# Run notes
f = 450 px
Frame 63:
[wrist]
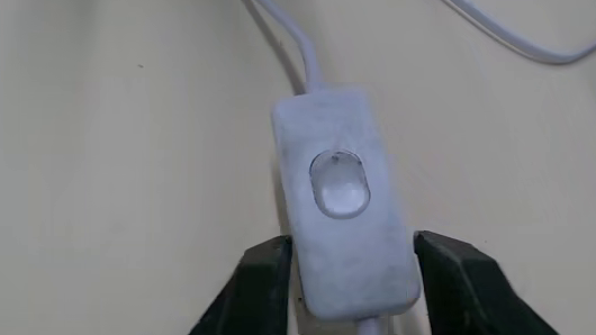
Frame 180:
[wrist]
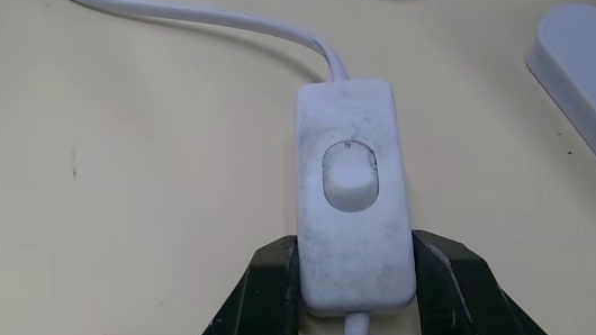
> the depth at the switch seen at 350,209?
About 9.1 cm.
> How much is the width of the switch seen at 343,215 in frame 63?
About 1.2 cm.
